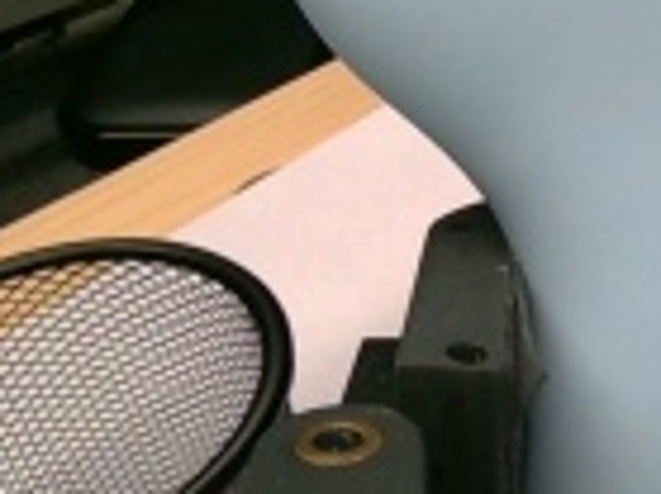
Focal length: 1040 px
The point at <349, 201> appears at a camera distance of 16.2 in.
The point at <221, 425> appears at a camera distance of 9.0 in.
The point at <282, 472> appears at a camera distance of 2.9 in.
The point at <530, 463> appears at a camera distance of 3.8 in.
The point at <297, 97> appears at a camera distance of 21.3 in.
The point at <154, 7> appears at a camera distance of 47.8 in.
